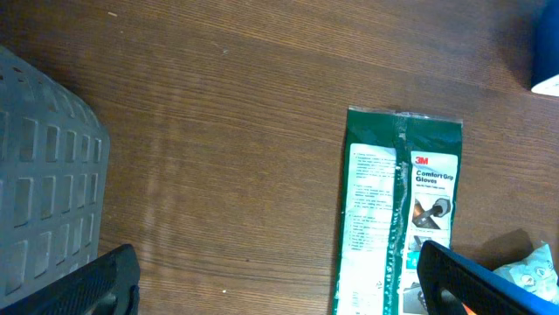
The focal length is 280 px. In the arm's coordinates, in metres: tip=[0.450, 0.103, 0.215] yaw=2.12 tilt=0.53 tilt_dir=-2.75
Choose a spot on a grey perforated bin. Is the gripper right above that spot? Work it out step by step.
Grey perforated bin: at (53, 134)
Spot straight below the gripper: (260, 201)
Gap right in the image: about -0.151 m
Gap up in the image: about 0.056 m
Image right, in the arm's axes = (cos(yaw), sin(yaw)) = (cos(2.12), sin(2.12)) = (-0.522, 0.853)
Image up, in the arm's axes = (-sin(yaw), cos(yaw)) = (-0.853, -0.522)
Move = gap right * image right + gap up * image up = -0.151 * (-0.522, 0.853) + 0.056 * (-0.853, -0.522) = (0.031, -0.158) m
New position = tip + move = (0.450, 0.103) + (0.031, -0.158) = (0.481, -0.055) m
Length of the move = sqrt(0.031^2 + (-0.158)^2) = 0.161 m
Lined up (within 0.02 m)? 0.161 >= 0.02, so no
